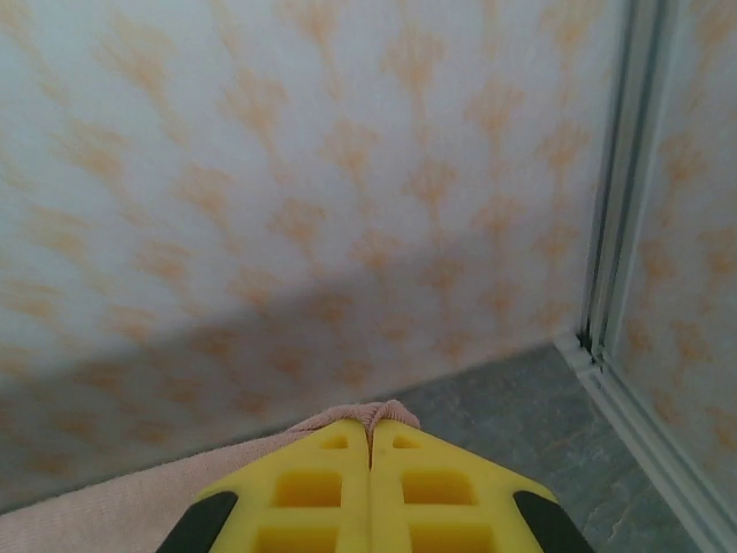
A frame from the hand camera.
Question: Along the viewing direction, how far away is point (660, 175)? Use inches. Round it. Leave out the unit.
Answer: 17

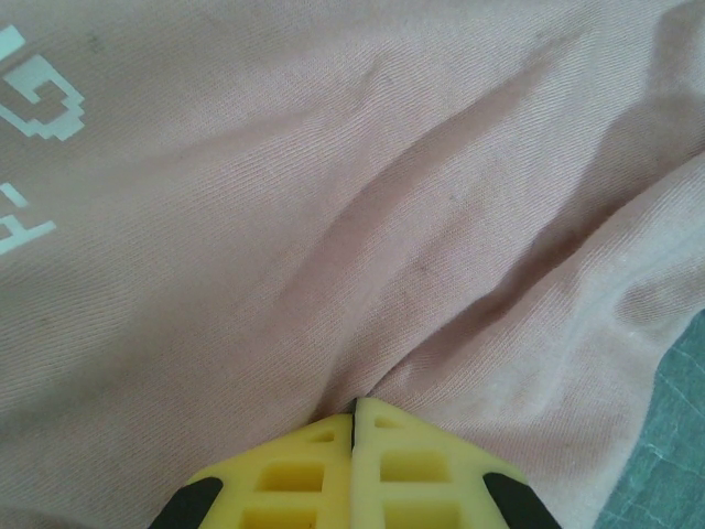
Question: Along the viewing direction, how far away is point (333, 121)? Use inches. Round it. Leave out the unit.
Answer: 4

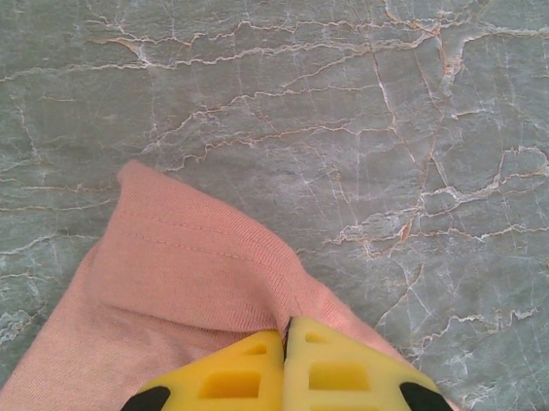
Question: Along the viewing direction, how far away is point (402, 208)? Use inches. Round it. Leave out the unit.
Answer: 7

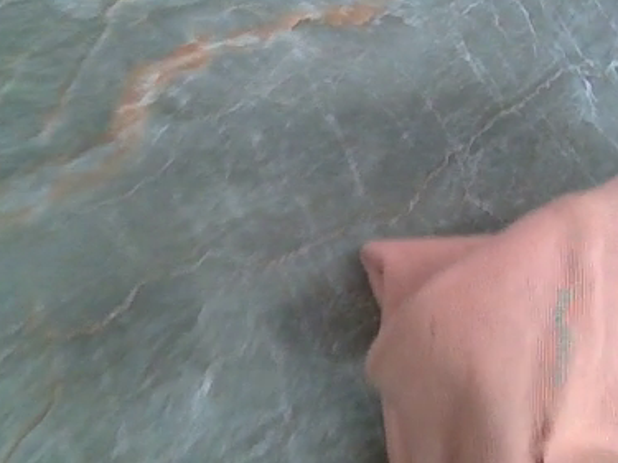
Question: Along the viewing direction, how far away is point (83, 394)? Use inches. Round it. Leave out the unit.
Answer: 6

